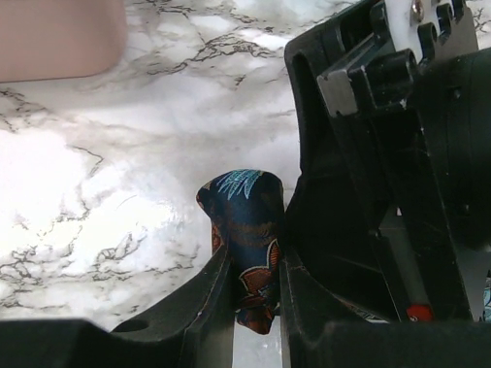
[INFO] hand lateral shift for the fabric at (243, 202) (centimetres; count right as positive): -0.4
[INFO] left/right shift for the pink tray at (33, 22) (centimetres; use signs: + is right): -7.9
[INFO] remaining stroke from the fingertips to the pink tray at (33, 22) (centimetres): 5.5
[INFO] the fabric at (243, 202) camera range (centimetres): 12.3
